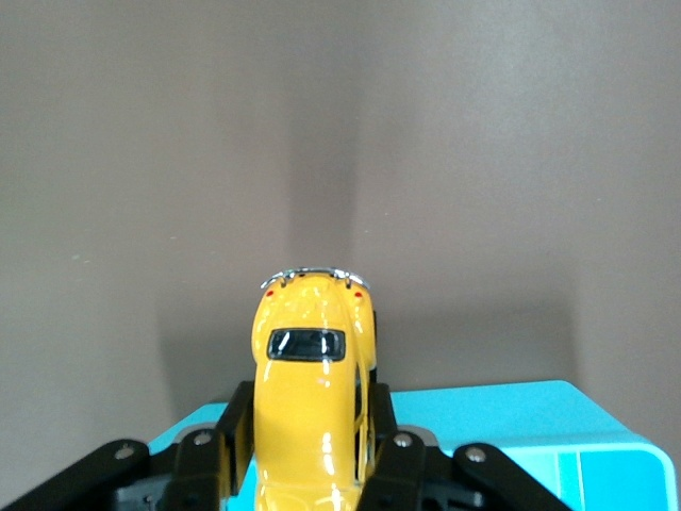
Operator: For this image, is the turquoise bin seen at (511, 425) less than 10 cm away from the camera? (Y/N)
Robot: N
Operator: For this image, is the point at (453, 434) less than 10 cm away from the camera? (Y/N)
Robot: N
Operator: For this image, is the yellow beetle car seen at (309, 394) less than 20 cm away from the camera? (Y/N)
Robot: Y
Operator: For this image, is the point at (415, 408) less than 20 cm away from the camera? (Y/N)
Robot: N
Operator: For this image, is the point at (79, 257) less than 50 cm away from the camera? (Y/N)
Robot: Y
Operator: For this image, is the point at (583, 34) less than 39 cm away from the camera? (Y/N)
Robot: Y
